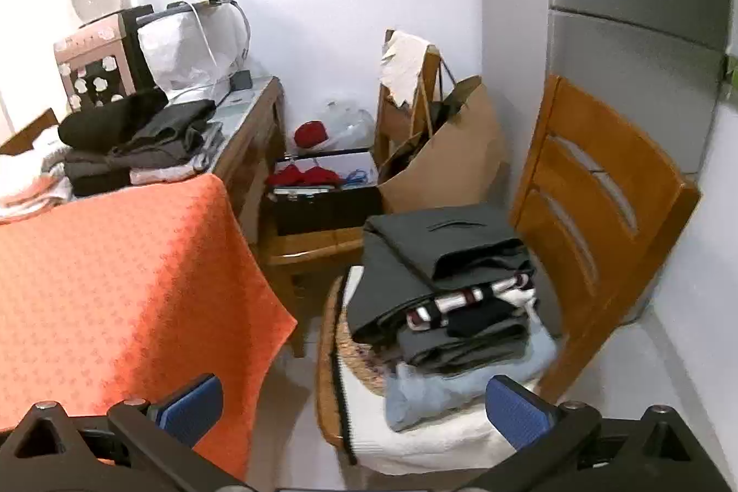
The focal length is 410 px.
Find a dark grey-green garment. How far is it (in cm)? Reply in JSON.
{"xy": [418, 254], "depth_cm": 58.2}
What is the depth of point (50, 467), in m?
0.05
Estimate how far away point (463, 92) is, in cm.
90.2
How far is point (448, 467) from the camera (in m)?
0.72
